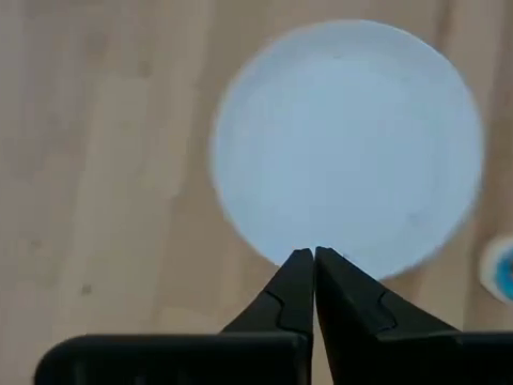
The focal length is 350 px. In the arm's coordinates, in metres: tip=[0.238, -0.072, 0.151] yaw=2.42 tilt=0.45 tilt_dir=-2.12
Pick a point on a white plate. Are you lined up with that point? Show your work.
White plate: at (346, 153)
Spot straight below the gripper: (308, 240)
Offset right in the image ≈ 0.030 m
Offset up in the image ≈ 0.066 m
Image right, in the arm's axes = (cos(yaw), sin(yaw)) = (cos(2.42), sin(2.42)) = (-0.751, 0.661)
Image up, in the arm's axes = (-sin(yaw), cos(yaw)) = (-0.661, -0.751)
Move = offset right × image right + offset up × image up = 0.030 × (-0.751, 0.661) + 0.066 × (-0.661, -0.751) = (-0.066, -0.030) m
Target = tip + move = (0.238, -0.072) + (-0.066, -0.030) = (0.172, -0.102) m
Distance to move = √((-0.066)² + (-0.030)²) = 0.072 m
Lined up (within 0.02 m)? 0.072 ≥ 0.02, so no
